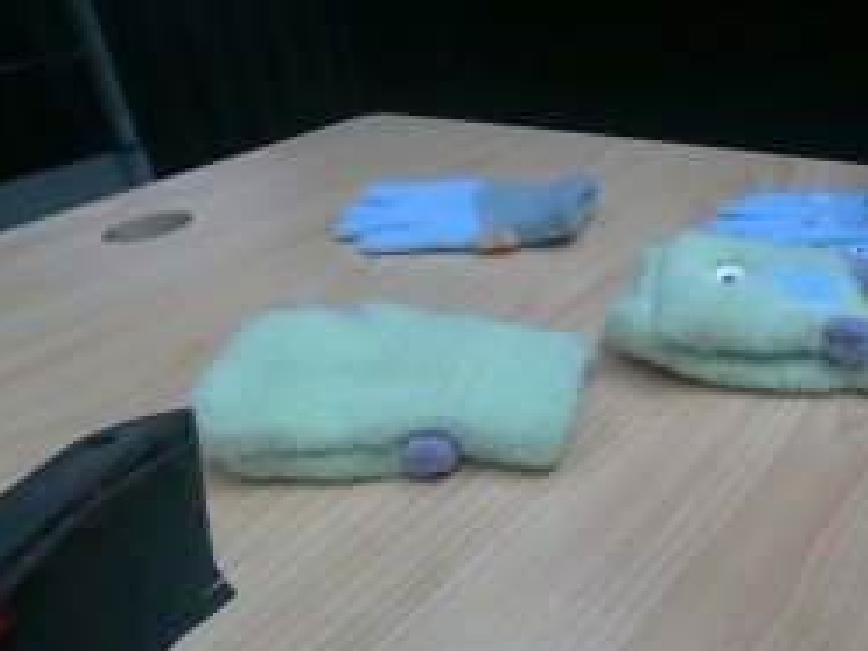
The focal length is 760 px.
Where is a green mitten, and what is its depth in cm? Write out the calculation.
Position in the image: (379, 390)
Edge pixels: (197, 390), (579, 390)
Apparent size = 579 - 197 = 382 px
Real size ≈ 11.0 cm
Depth = focal length × real size / apparent size = 760 × 11.0 / 382 = 21.9 cm
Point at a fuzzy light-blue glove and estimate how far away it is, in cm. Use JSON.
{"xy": [460, 215], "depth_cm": 36.7}
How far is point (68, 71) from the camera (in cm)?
147.8
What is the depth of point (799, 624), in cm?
16.1
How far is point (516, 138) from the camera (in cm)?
51.7
